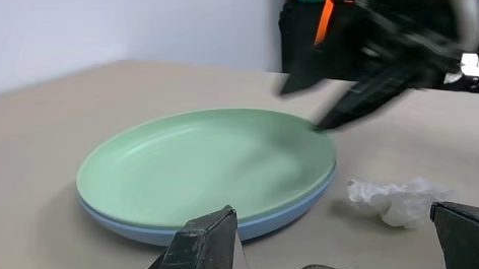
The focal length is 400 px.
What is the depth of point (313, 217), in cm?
27.2
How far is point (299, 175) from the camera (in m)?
0.314
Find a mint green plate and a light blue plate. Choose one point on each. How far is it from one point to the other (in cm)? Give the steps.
Mint green plate: pixel (174, 169), depth ≈ 33.0 cm
Light blue plate: pixel (255, 228), depth ≈ 23.5 cm
Offset in the image plane ≈ 8.5 cm
Depth offset = 33.0 − 23.5 = 9.5 cm
Total distance = √(offset in the image plane² + depth offset²) = √(8.5² + 9.5²) = 12.7 cm
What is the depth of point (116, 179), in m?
0.311
